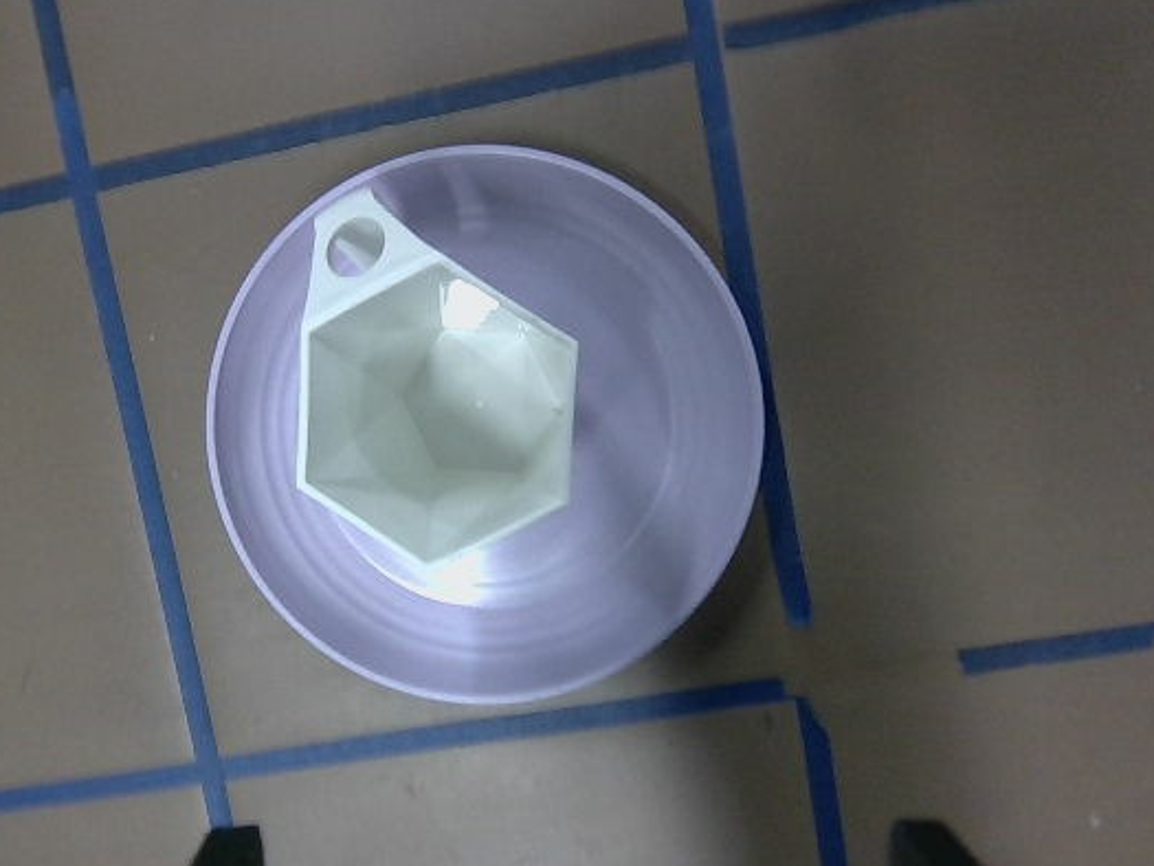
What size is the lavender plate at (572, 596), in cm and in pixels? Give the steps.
Physical size ≈ 20.0 cm
Edges: (484, 146), (484, 702)
Size in pixels = 702 - 146 = 556 px
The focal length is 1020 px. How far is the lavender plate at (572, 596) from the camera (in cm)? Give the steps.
Depth = focal length × physical size / size in pixels = 1020 × 20.0 / 556 = 36.7 cm
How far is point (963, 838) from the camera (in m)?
0.387
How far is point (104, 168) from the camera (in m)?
0.390
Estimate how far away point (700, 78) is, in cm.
36.4
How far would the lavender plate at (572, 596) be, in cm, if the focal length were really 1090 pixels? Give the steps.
Depth = focal length × physical size / size in pixels = 1090 × 20.0 / 556 = 39.2 cm
